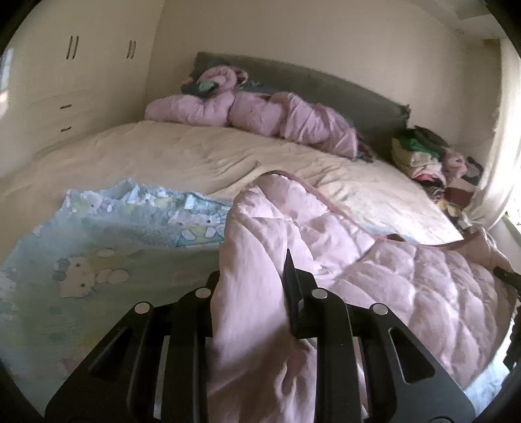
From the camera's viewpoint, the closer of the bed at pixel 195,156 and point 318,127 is the bed at pixel 195,156.
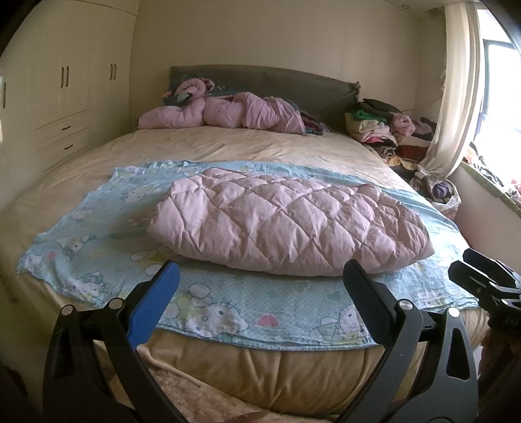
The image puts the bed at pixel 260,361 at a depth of 21.1 cm.
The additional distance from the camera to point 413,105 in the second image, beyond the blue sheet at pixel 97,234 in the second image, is 154.4 cm.
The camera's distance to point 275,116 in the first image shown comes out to 107.0 cm.
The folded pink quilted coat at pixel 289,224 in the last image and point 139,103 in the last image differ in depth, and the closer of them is the folded pink quilted coat at pixel 289,224 in the last image.
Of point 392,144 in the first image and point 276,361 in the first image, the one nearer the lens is point 276,361 in the first image.
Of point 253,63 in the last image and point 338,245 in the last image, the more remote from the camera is point 253,63 in the last image.
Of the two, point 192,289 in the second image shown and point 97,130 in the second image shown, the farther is point 97,130 in the second image shown.
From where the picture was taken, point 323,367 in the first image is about 4.2 cm away.
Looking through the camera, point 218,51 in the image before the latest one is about 156.4 cm away.
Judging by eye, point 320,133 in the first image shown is 105.0 cm from the camera.
